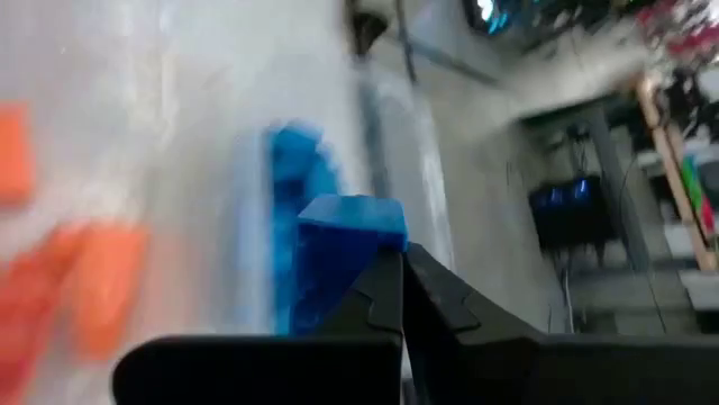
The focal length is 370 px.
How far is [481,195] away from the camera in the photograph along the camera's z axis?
2.31 m

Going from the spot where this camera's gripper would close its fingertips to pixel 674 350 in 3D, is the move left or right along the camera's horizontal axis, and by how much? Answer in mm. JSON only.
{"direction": "right", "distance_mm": 19}

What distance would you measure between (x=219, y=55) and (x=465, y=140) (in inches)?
84.43

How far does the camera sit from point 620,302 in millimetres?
2974

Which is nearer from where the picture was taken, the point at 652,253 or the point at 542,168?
the point at 652,253

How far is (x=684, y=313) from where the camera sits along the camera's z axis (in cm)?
301.7

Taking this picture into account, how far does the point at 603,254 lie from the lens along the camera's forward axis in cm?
270.5

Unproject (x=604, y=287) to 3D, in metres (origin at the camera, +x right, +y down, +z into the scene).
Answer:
(1.980, 0.674, 2.892)

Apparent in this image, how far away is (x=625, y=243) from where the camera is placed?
239.2 cm

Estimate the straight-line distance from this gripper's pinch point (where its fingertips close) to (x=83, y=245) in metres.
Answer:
0.24

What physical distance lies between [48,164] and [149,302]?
0.14 m

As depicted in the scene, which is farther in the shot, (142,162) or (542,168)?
(542,168)

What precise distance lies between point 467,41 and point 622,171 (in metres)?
1.45

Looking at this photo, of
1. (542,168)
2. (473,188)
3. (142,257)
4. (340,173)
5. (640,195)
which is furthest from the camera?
(542,168)

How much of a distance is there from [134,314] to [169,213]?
0.301 feet

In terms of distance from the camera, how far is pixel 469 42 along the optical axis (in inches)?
110.04

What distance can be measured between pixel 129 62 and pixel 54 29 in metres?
0.06

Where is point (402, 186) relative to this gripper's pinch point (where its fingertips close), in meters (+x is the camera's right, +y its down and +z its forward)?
(0.035, -0.036, 0.266)

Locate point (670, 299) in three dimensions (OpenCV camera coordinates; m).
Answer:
(2.632, 0.813, 3.037)

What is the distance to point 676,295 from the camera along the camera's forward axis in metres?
3.02

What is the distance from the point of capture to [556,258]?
108.56 inches

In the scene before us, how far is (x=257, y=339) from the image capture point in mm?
36

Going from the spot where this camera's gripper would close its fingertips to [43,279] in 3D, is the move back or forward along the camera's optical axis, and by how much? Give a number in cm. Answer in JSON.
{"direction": "forward", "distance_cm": 12.4}

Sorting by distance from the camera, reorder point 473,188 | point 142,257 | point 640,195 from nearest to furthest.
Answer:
point 142,257 < point 473,188 < point 640,195

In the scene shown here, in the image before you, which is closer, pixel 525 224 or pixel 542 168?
pixel 525 224

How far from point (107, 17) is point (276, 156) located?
0.21 metres

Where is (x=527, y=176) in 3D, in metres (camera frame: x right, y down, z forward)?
(1.309, -0.211, 2.806)
